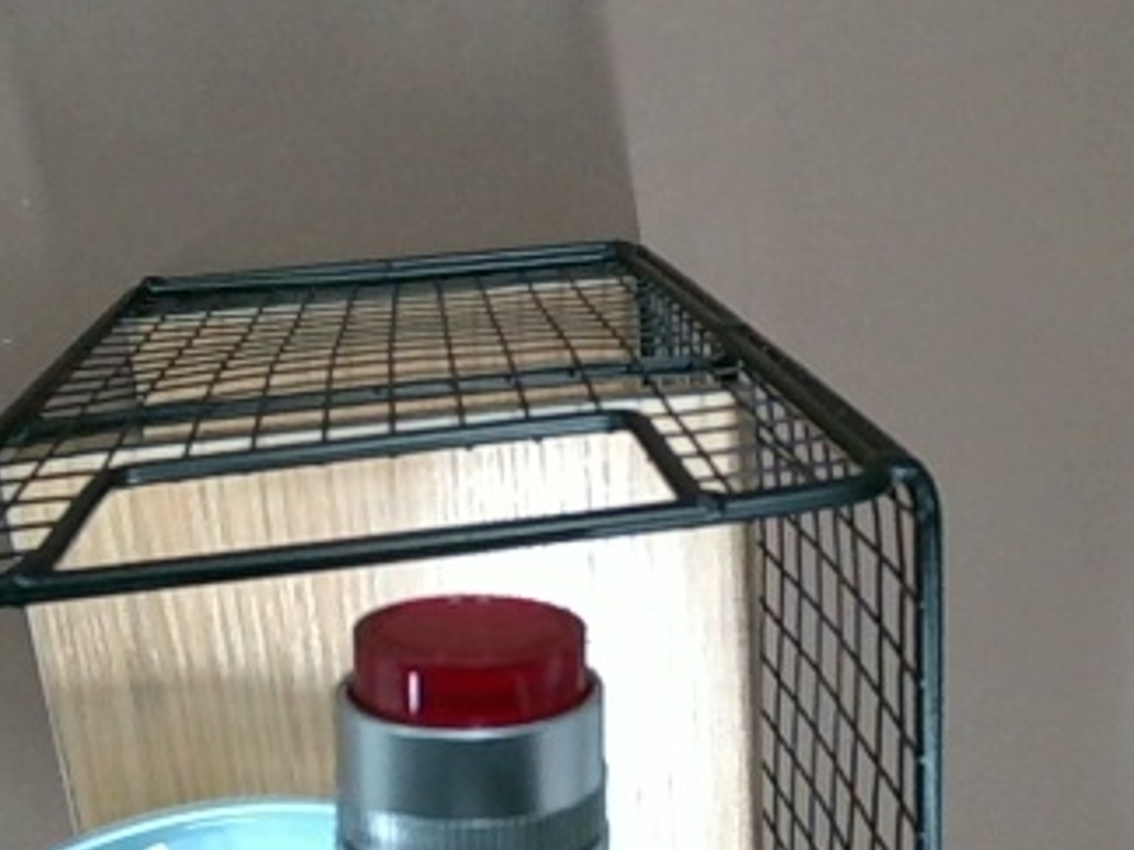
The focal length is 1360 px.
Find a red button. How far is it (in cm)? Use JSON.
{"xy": [460, 659], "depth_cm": 13.0}
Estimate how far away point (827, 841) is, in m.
0.302
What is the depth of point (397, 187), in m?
0.414
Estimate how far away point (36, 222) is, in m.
0.405
